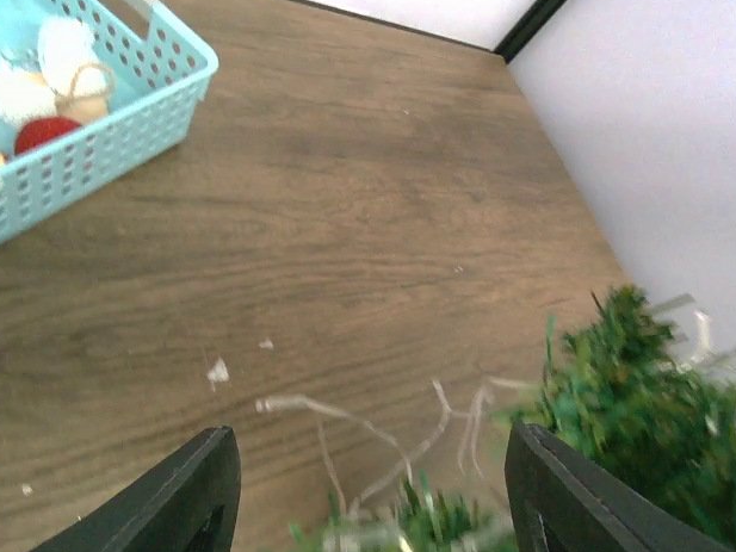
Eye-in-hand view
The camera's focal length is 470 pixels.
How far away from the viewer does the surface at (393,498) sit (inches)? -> It's 13.8 in away.
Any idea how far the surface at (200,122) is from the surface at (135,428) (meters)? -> About 0.273 m.
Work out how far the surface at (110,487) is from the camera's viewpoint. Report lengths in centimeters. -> 26.9 cm.
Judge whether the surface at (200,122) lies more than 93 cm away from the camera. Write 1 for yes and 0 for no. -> 0
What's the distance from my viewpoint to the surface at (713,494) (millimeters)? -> Around 158 mm.
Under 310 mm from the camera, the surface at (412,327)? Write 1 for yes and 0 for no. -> 0
